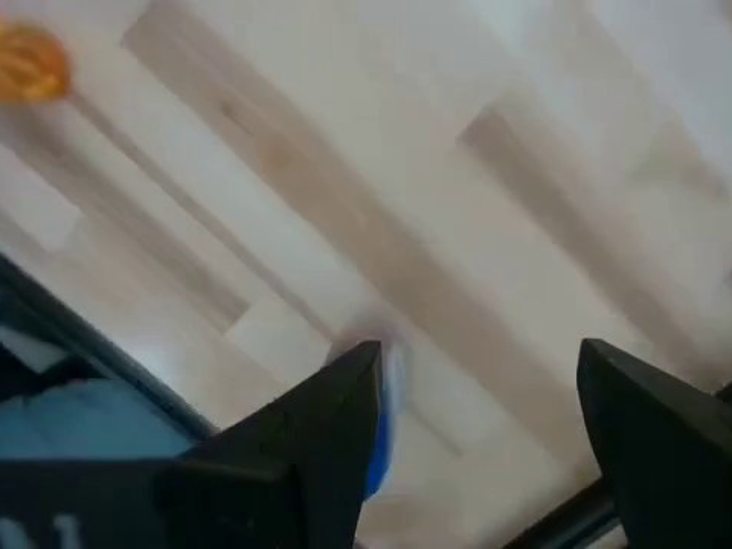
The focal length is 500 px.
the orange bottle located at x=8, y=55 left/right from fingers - 9 inches to the left.
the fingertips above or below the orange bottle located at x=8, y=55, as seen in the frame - Below.
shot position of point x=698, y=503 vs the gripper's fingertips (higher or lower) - Lower.
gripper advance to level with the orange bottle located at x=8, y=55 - 7 inches.
